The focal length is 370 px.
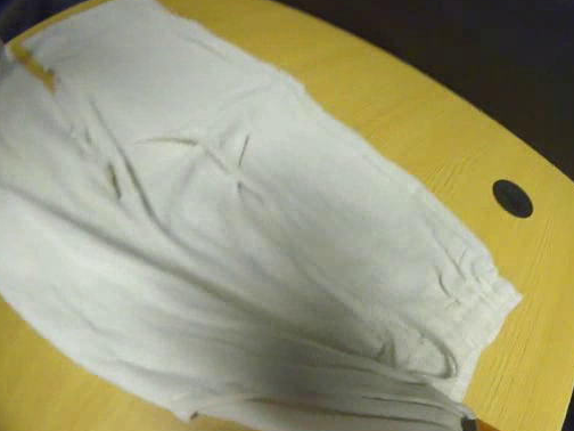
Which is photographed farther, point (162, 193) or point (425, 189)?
point (425, 189)

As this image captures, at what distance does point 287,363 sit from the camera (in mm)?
200

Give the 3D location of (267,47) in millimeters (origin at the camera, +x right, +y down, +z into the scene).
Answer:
(-52, -254, 453)

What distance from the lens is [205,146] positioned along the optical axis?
30.2 cm

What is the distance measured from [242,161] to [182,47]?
23.6 cm

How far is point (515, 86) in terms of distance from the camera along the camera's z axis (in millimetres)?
352

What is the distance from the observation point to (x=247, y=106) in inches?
13.44

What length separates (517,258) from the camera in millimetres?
289

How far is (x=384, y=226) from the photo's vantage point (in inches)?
11.16

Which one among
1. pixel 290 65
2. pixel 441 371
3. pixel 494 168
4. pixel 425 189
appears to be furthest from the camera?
pixel 290 65

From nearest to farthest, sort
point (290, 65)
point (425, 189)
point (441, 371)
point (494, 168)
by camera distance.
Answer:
point (441, 371), point (425, 189), point (494, 168), point (290, 65)

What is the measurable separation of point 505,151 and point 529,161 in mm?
41

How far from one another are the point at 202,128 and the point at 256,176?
76 mm

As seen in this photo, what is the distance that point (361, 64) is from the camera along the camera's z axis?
453 millimetres

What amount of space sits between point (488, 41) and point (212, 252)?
1.252 ft

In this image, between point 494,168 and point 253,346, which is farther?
point 494,168

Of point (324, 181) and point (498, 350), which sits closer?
point (498, 350)

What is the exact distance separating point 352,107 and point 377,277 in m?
0.232

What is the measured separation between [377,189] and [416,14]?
0.285 meters

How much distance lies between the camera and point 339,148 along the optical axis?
0.335 metres

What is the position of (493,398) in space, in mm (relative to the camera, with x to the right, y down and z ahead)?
(140, 153, 202)

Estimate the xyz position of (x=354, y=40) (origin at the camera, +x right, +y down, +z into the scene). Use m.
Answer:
(0.071, -0.301, 0.493)

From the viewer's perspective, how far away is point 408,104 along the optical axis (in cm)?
41.4
